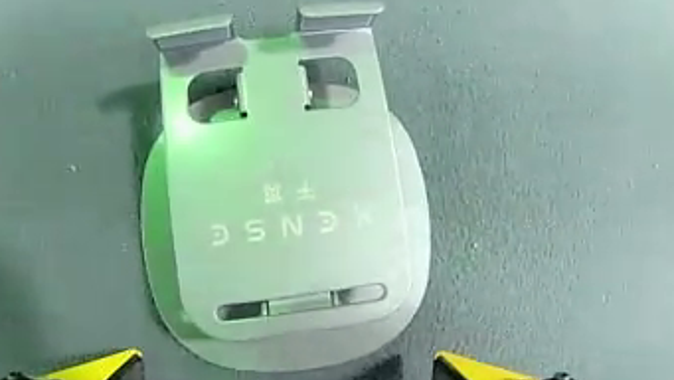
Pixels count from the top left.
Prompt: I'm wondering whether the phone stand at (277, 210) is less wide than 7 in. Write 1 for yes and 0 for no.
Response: 1

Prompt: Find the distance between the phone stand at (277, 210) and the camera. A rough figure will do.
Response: approximately 4 in

